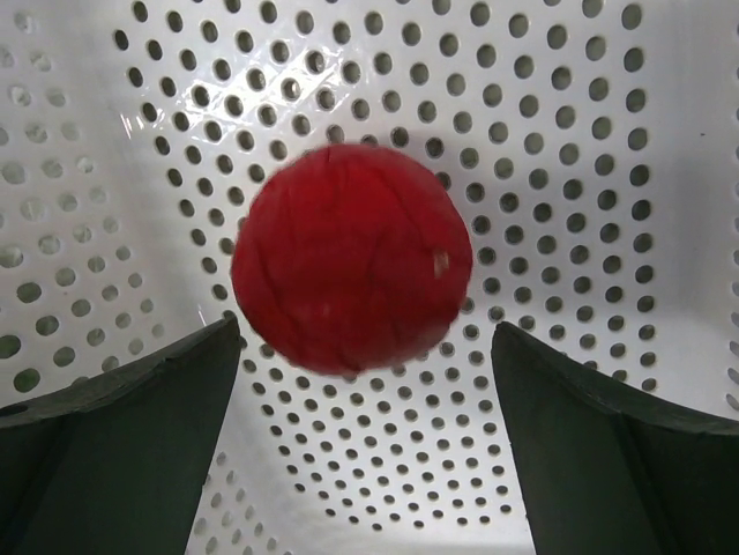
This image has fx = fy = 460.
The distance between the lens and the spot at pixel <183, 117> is sixteen centimetres.
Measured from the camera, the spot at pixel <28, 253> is fourteen centimetres away.
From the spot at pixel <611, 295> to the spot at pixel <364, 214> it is ten centimetres.
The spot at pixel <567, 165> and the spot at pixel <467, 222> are four centimetres apart.
